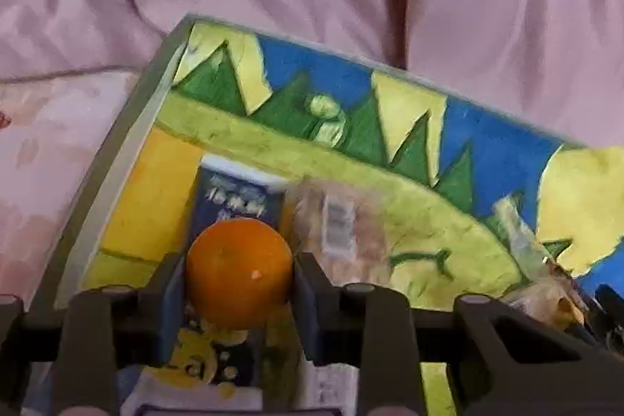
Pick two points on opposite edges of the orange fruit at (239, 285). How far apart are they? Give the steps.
Actual size ~ 3.1 cm
Edge pixels: (239, 217), (239, 328)
Size in pixels = 328 - 217 = 111 px
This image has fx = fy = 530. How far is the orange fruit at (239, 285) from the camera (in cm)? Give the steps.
Distance = focal length * actual size / size in pixels = 530 * 3.1 / 111 = 14.8 cm
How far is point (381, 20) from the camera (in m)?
0.415
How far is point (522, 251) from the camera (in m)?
0.280
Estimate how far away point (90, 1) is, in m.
0.357
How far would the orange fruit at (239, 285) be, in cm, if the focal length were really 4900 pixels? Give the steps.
Distance = focal length * actual size / size in pixels = 4900 * 3.1 / 111 = 136.8 cm
